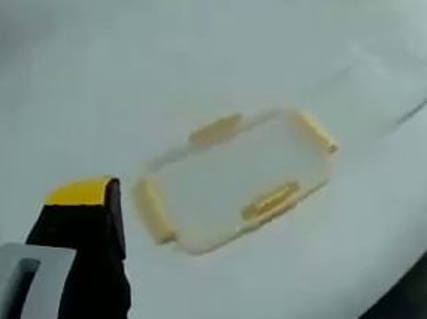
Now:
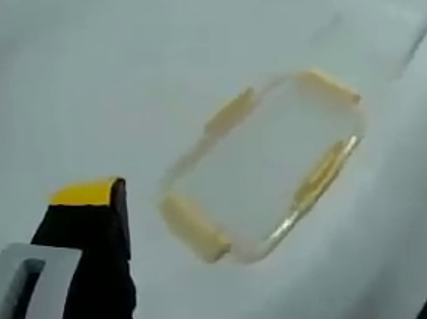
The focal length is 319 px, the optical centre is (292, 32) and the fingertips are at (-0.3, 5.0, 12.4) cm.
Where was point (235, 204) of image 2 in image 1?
[194, 205]
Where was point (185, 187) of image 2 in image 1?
[159, 180]
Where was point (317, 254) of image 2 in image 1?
[252, 267]
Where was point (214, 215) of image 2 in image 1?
[174, 209]
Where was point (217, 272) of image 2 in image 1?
[163, 254]
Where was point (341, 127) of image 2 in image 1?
[310, 169]
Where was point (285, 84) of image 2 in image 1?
[276, 119]
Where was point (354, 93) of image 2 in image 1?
[332, 143]
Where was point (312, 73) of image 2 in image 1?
[300, 116]
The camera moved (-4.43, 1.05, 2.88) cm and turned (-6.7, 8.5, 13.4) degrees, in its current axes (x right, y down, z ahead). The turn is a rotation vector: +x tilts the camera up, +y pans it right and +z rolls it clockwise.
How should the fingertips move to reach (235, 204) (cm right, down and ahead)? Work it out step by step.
Match in image 1: (194, 205)
Lens distortion: large, but it mostly cancels out here
Corrected for the turn = (194, 205) rotated by (6.7, -8.5, -13.4) degrees = (187, 189)
Parallax in x = 187 - 235 = -48 px
Pixels from centre = 187 - 292 = -105 px
Depth = (focal length * move right - pixels from centre * move ahead) / parallax = (319 * (-4.43) - (-105) * 2.88) / (-48) = (-1413.17 - (-302.4)) / (-48) = -1110.77 / (-48) = 23.1 cm
Right of the camera ~ -4.7 cm
Down from the camera ~ 14.2 cm
From the fingertips = (right, down, depth) - fingertips = (-4.7, 14.2, 23.1) - (-0.3, 5.0, 12.4) = (-4.4, 9.2, 10.7) cm
Between the fingers? no
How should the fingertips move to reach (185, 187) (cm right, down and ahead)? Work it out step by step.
Match in image 1: (159, 180)
Lens distortion: large, but it mostly cancels out here
Corrected for the turn = (159, 180) rotated by (6.7, -8.5, -13.4) degrees = (144, 177)
Parallax in x = 144 - 185 = -41 px
Pixels from centre = 144 - 292 = -148 px
Depth = (focal length * move right - pixels from centre * move ahead) / parallax = (319 * (-4.43) - (-148) * 2.88) / (-41) = (-1413.17 - (-426.24)) / (-41) = -986.93 / (-41) = 24.1 cm
Right of the camera ~ -9.2 cm
Down from the camera ~ 13.4 cm
From the fingertips = (right, down, depth) - fingertips = (-9.2, 13.4, 24.1) - (-0.3, 5.0, 12.4) = (-8.9, 8.4, 11.7) cm
Between the fingers? no
